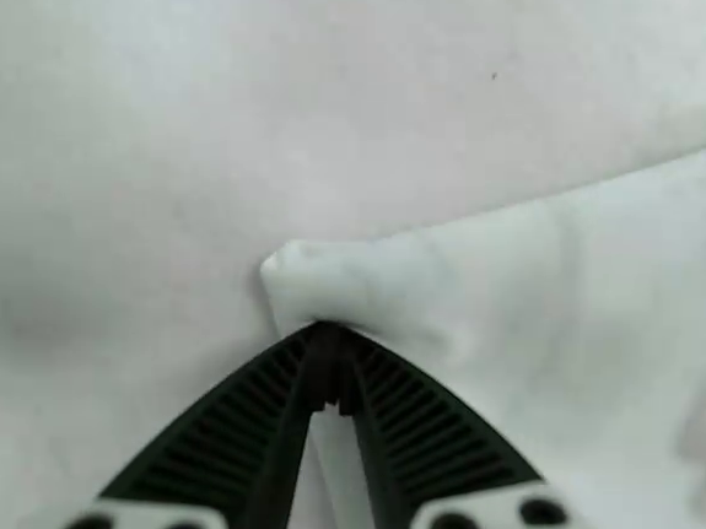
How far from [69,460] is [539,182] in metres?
0.127

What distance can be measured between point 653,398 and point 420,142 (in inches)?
3.27

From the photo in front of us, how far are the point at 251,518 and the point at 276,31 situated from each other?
0.085 meters

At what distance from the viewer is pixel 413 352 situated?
12.6cm

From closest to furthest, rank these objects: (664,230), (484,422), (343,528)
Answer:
(484,422) < (664,230) < (343,528)

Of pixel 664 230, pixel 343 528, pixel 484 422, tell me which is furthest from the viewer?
pixel 343 528

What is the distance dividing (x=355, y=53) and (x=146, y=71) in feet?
0.134

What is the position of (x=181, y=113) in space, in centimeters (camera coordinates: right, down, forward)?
(-3.4, -3.0, 11.1)

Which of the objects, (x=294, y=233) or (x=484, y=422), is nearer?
(x=484, y=422)

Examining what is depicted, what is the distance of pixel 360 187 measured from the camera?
116 mm

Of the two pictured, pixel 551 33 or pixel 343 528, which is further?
pixel 343 528

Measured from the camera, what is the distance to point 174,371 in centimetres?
12.9

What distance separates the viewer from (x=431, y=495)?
0.273 feet

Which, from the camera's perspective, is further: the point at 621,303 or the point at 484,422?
the point at 621,303

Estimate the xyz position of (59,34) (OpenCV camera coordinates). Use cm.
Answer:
(-5.6, -4.4, 10.7)

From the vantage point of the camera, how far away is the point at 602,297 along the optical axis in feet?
0.400

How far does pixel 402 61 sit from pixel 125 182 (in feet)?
0.200

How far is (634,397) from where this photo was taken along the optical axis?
0.131 metres

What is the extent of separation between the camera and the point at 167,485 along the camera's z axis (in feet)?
0.276

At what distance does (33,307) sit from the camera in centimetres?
12.3

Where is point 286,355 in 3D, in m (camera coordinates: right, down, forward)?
(-0.014, 0.019, 0.116)

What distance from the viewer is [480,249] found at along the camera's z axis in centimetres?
11.8

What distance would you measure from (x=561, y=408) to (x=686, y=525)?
0.051 m
